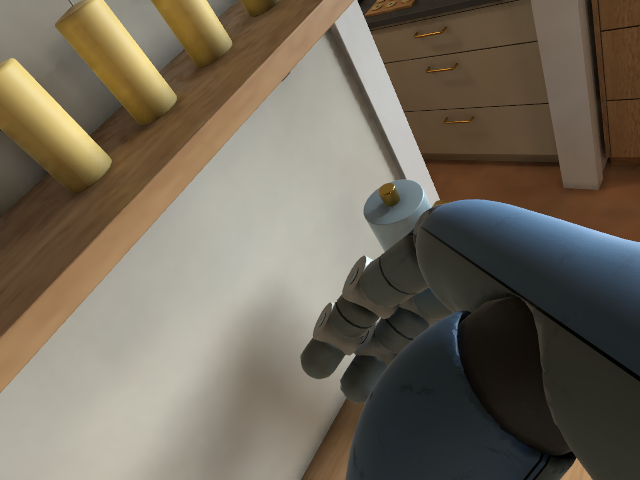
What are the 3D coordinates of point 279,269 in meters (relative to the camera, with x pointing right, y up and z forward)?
(-0.063, -0.046, 0.724)

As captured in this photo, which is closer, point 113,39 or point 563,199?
point 113,39

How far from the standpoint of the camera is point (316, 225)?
30.40 inches

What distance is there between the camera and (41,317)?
29.1 centimetres

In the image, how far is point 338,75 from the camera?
0.762 m

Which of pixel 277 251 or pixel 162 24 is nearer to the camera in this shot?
pixel 162 24

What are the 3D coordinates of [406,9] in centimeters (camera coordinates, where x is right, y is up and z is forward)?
(37.8, 100.7, 203.1)

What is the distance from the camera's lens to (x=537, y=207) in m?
2.152

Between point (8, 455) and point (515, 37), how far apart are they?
2.029m

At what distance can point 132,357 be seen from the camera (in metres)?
0.565

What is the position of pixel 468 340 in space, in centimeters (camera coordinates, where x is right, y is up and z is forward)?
(3.6, -2.4, 11.3)

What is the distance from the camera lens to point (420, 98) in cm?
234.7

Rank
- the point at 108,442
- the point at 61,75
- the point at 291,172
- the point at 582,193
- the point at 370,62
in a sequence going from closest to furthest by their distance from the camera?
1. the point at 61,75
2. the point at 108,442
3. the point at 291,172
4. the point at 370,62
5. the point at 582,193

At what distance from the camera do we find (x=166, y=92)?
1.370 feet

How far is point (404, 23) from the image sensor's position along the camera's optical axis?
207.0cm

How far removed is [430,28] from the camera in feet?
6.605

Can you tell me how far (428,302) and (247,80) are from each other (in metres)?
0.239

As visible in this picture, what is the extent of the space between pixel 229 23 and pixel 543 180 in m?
2.076

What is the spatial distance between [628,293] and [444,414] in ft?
0.155

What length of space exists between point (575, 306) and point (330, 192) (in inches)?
27.51

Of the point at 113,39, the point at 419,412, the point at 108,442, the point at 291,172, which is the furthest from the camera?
the point at 291,172

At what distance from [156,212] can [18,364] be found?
0.421ft

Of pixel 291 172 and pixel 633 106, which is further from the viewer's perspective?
pixel 633 106
